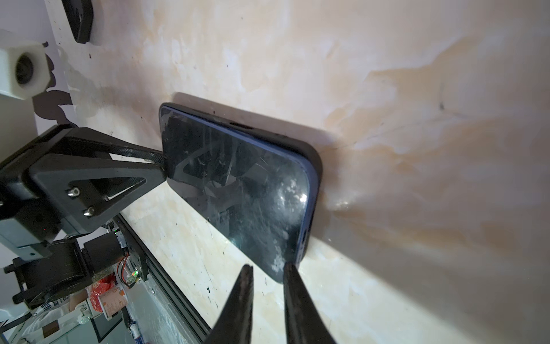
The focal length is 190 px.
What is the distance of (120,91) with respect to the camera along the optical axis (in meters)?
0.25

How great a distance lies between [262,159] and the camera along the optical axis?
9.6 cm

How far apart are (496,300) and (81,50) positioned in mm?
513

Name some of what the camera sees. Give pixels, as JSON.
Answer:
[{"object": "black phone case", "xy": [316, 166]}]

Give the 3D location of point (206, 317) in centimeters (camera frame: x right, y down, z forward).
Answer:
(-7.6, 18.3, 24.4)

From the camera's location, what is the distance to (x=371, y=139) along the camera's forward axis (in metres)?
0.08

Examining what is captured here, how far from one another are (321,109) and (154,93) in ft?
0.57

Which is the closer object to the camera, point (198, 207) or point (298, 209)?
point (298, 209)

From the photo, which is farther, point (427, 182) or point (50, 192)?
point (50, 192)

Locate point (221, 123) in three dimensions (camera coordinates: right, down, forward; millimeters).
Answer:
(-28, -23, 118)

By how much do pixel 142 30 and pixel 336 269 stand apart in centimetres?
23.6

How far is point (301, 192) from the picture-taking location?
0.09 metres

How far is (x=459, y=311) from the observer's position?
7.4 cm

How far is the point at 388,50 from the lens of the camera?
69mm

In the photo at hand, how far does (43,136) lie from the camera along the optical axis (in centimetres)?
16.5

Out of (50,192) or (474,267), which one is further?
(50,192)

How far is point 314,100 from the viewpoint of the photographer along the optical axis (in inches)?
3.54

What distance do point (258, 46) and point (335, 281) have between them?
127mm
